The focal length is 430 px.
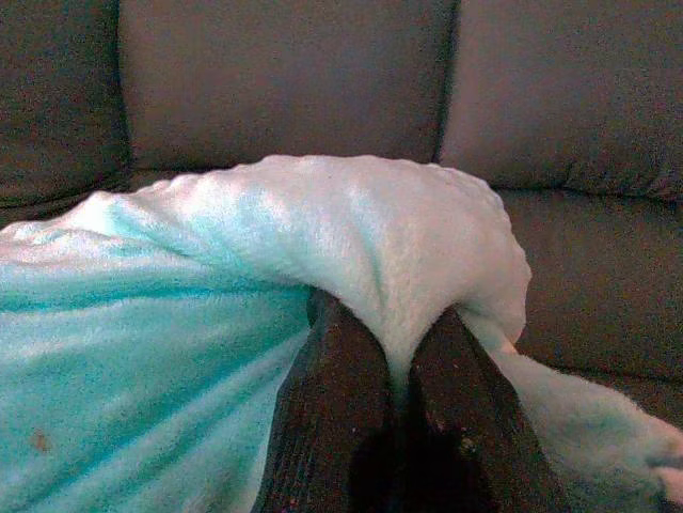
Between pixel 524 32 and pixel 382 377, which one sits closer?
pixel 382 377

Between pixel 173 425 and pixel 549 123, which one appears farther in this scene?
pixel 549 123

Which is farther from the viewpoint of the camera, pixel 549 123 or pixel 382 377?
pixel 549 123

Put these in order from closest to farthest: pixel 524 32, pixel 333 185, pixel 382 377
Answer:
pixel 382 377 → pixel 333 185 → pixel 524 32

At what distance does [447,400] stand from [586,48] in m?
0.672

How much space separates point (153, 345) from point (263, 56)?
0.623 meters

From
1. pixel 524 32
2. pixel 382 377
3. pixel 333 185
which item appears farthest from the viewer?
pixel 524 32

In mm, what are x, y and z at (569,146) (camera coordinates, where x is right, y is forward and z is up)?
(323, 612, 150)

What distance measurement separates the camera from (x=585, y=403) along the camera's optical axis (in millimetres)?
84

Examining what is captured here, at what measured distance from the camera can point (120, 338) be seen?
93mm

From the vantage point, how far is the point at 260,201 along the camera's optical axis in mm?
95

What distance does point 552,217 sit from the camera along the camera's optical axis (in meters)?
0.655

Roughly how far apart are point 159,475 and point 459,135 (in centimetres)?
64.4

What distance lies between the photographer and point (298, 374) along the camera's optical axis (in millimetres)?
67

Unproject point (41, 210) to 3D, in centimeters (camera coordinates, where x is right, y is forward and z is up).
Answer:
(-50.7, 72.1, 7.1)

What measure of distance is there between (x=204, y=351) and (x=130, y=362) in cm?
1.5

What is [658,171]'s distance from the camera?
0.612m

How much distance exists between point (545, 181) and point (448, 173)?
60.6cm

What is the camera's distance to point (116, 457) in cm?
7.9

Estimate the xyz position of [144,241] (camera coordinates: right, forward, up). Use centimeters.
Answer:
(-4.9, 10.6, 0.3)

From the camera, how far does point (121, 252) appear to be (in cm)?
10.4

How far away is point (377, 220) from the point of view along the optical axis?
83 millimetres

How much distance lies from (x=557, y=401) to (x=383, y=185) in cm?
5.6
